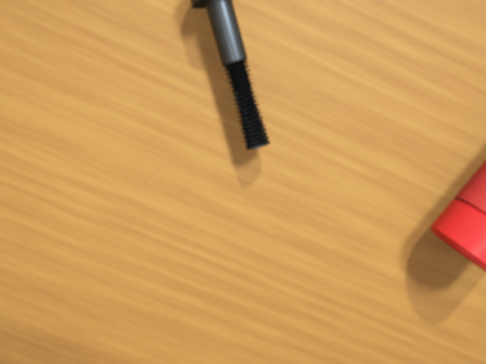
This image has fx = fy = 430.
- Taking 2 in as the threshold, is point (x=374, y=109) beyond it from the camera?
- Yes
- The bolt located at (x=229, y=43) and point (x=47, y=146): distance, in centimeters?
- 5.0 cm
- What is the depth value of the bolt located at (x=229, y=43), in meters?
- 0.091 m
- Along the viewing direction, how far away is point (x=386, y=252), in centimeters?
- 11.0 cm
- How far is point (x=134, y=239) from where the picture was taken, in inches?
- 4.2 in
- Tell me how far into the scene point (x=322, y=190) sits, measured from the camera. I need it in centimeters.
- 10.6 cm
